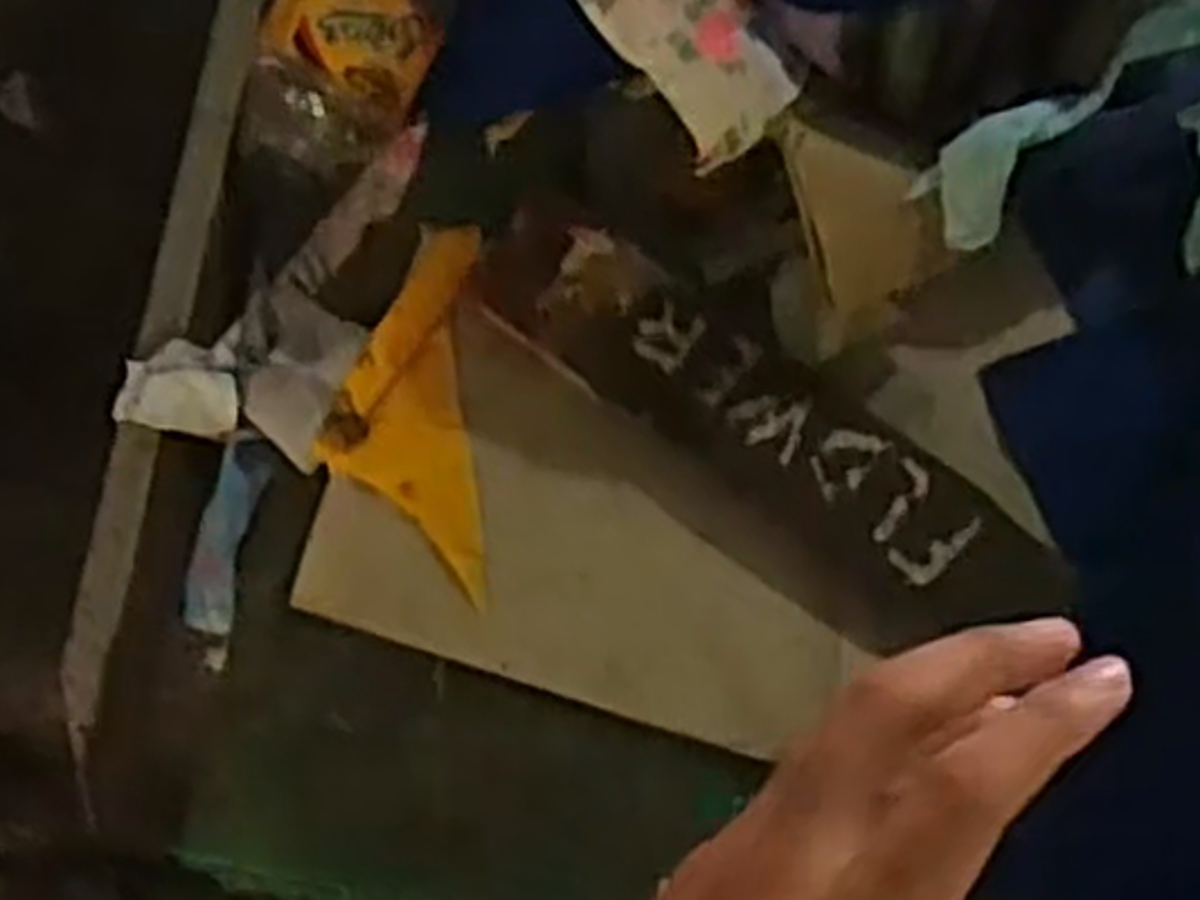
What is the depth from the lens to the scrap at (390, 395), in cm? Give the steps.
Opposite edges: (470, 229), (473, 605)
Actual span across the line of sight ≈ 13.7 cm
Span in pixels = sqrt((473 - 470)^2 + (605 - 229)^2) = 376 px
Focal length ≈ 1590 px
Depth = focal length * actual span / span in pixels = 1590 * 13.7 / 376 = 57.9 cm
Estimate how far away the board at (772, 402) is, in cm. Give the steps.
Opposite edges: (519, 217), (1003, 621)
Actual span across the line of sight ≈ 22.4 cm
Span in pixels = sqrt((1003 - 519)^2 + (621 - 217)^2) = 630 px
Depth = focal length * actual span / span in pixels = 1590 * 22.4 / 630 = 56.5 cm
